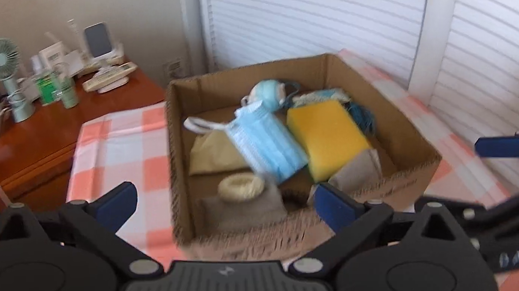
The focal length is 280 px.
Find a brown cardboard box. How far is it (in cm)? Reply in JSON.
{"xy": [211, 96], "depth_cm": 39.4}
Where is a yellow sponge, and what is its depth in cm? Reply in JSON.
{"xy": [323, 128], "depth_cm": 29.5}
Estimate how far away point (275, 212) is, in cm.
23.4
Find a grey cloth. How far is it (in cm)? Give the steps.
Pixel: (224, 216)
Edges: (205, 220), (281, 198)
Size in pixels = sqrt((281 - 205)^2 + (220 - 198)^2) = 79 px
Real size ≈ 7.3 cm
Distance from the camera = focal length * real size / size in pixels = 280 * 7.3 / 79 = 25.9 cm
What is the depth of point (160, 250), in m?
0.248
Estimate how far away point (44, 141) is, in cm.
48.6
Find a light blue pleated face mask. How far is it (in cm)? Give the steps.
Pixel: (265, 144)
Edges: (239, 152), (267, 109)
Size in pixels = sqrt((267 - 239)^2 + (152 - 109)^2) = 51 px
Real size ≈ 5.1 cm
Distance from the camera = focal length * real size / size in pixels = 280 * 5.1 / 51 = 28.0 cm
